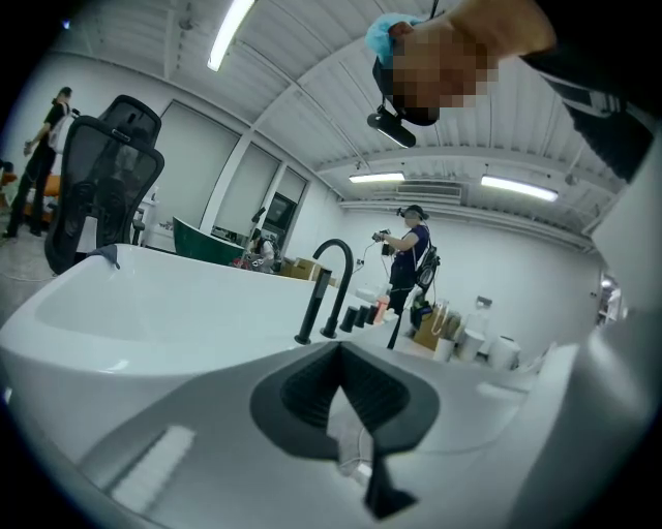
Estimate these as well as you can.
[request] Tell me which of the person located at (404, 257) and the curved black faucet located at (342, 290) is more distant from the lens.
[reply] person
[request] Estimate the distance that separates the person located at (404, 257) and the curved black faucet located at (342, 290). Report lengths in feet.
[reply] 3.6
[request] depth of the spot at (354, 308)
Report lengths in feet.
[reply] 1.7
[request] Kindly provide the distance between the spot at (264, 312) and the spot at (387, 164). Report lengths in feet.
[reply] 10.4
[request] The spot at (250, 131) — depth (feet)?
[reply] 7.3
[request] Which one's further back, the spot at (405, 192) or the spot at (264, 312)?
[reply] spot at (405, 192)
